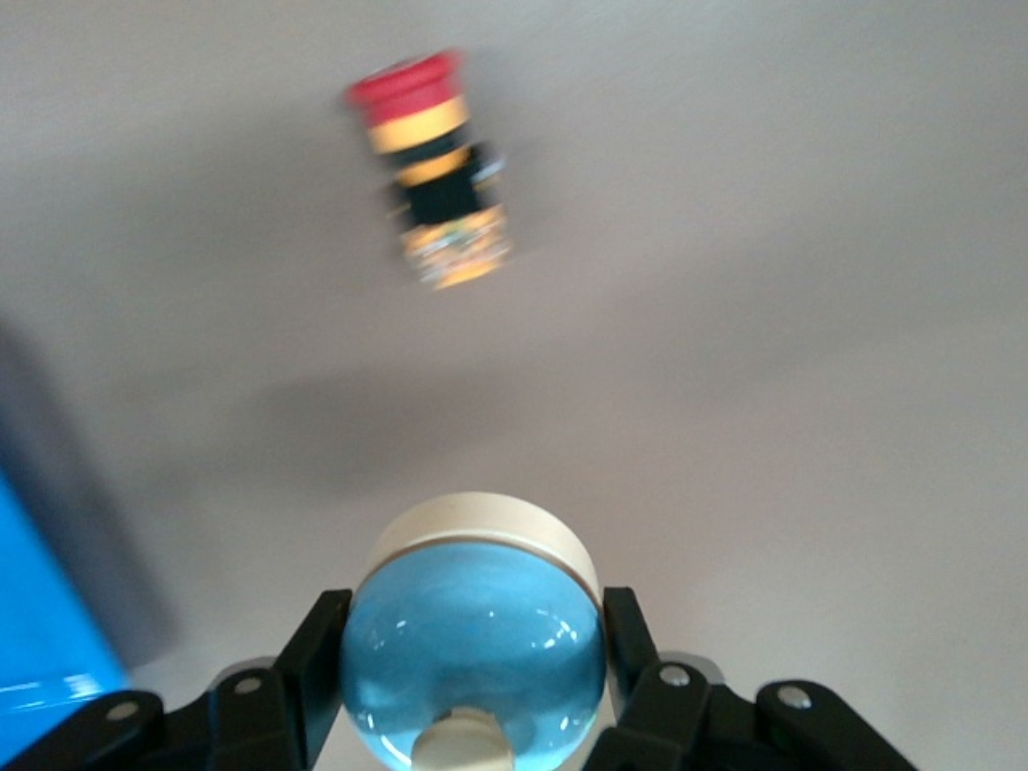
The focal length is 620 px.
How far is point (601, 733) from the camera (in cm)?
9.1
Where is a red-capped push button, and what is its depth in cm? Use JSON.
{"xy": [429, 166], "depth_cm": 21.9}
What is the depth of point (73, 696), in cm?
34.8
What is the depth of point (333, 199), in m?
0.246
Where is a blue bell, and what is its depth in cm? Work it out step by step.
Pixel: (473, 643)
Edges: (344, 631), (604, 631)
Apparent size = 604 - 344 = 260 px
Physical size ≈ 5.5 cm
Depth = focal length * physical size / apparent size = 620 * 5.5 / 260 = 13.1 cm
